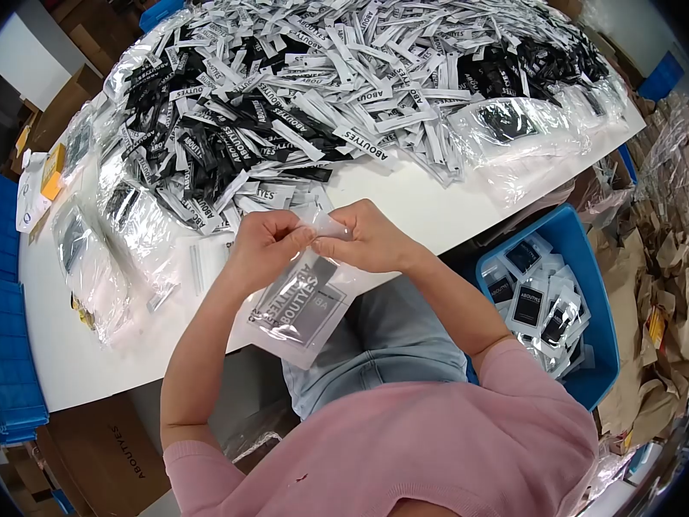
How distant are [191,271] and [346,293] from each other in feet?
0.907

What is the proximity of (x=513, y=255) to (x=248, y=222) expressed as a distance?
0.710 meters

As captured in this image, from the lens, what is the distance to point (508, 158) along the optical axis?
14.86 inches

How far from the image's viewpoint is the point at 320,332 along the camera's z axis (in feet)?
1.079

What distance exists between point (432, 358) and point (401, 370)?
81mm

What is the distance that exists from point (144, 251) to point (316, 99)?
1.383ft

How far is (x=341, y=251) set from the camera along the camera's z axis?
26.4 cm

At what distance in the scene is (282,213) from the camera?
263mm

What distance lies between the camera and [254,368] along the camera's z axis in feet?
3.330

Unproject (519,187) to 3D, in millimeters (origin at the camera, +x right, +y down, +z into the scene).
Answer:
(318, -127, 389)

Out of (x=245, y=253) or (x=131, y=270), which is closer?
(x=245, y=253)

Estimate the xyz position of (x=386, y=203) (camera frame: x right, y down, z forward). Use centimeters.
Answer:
(7.0, -9.2, 43.3)

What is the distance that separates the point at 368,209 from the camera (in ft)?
0.883

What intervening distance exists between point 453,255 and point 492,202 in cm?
80.1

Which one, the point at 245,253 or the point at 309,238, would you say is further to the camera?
the point at 309,238

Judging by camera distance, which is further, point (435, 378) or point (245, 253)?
point (435, 378)

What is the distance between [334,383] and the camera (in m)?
0.458

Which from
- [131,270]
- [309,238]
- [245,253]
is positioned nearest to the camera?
[245,253]

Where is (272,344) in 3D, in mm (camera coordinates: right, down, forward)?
(-100, 120, 345)

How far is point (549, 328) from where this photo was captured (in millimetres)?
556

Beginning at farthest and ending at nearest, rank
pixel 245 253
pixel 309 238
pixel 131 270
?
pixel 131 270 → pixel 309 238 → pixel 245 253

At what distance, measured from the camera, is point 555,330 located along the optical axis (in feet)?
1.799

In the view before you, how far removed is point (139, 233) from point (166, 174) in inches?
5.15
